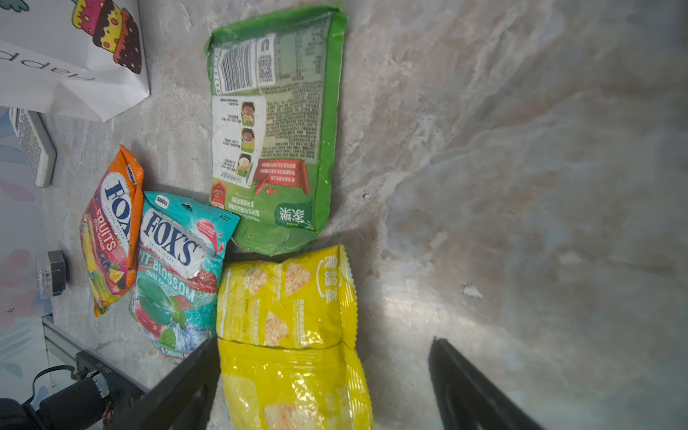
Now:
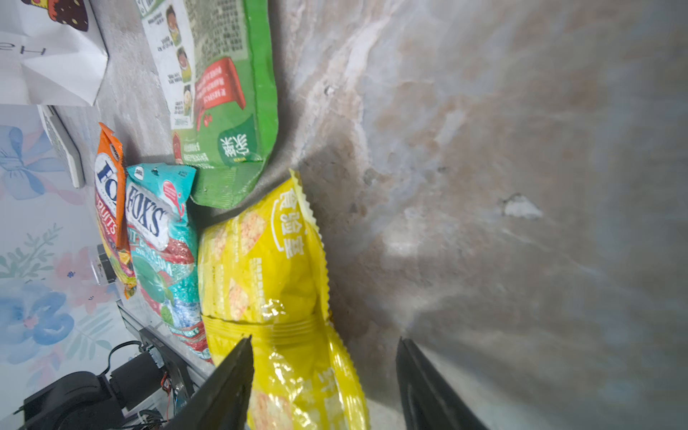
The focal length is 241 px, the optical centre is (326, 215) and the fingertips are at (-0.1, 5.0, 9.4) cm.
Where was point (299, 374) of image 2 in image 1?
[325, 389]
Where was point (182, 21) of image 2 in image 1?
[260, 116]
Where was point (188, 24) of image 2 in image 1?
[265, 120]
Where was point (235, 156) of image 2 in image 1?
[289, 221]
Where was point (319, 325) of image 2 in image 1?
[342, 352]
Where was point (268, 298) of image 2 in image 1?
[307, 330]
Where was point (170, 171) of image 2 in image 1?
[209, 211]
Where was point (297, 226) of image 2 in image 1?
[335, 280]
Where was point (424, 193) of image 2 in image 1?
[420, 272]
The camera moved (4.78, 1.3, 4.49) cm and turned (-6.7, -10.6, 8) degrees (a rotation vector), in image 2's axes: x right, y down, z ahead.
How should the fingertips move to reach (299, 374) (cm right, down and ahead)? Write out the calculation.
Match in image 1: (325, 389)
Lens distortion: small
With the camera's turn undone = (325, 389) rotated by (6.7, 10.6, -8) degrees = (390, 348)
Parallax in x = 390 - 299 = 91 px
Pixels from centre = 390 - 326 = 64 px
Depth = (focal length × move right - pixels from centre × move ahead) / parallax = (241 × 4.78 - 64 × 4.49) / 91 = (1151.98 - 287.36) / 91 = 864.62 / 91 = 9.5 cm
Right of the camera ≈ -1.0 cm
Down from the camera ≈ 5.9 cm
Offset = (right, down, depth) - fingertips = (-1.0, 5.9, 9.5) - (-0.1, 5.0, 9.4) = (-0.9, 0.9, 0.1) cm
Between the fingers? yes
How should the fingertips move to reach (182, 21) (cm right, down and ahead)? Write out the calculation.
Match in image 1: (260, 116)
Lens distortion: small
With the camera's turn undone = (260, 116) rotated by (6.7, 10.6, -8) degrees = (289, 93)
Parallax in x = 289 - 182 = 107 px
Pixels from centre = 289 - 326 = -37 px
Depth = (focal length × move right - pixels from centre × move ahead) / parallax = (241 × 4.78 - (-37) × 4.49) / 107 = (1151.98 - (-166.13)) / 107 = 1318.11 / 107 = 12.3 cm
Right of the camera ≈ -7.3 cm
Down from the camera ≈ -9.3 cm
Offset = (right, down, depth) - fingertips = (-7.3, -9.3, 12.3) - (-0.1, 5.0, 9.4) = (-7.2, -14.3, 2.9) cm
Between the fingers? no
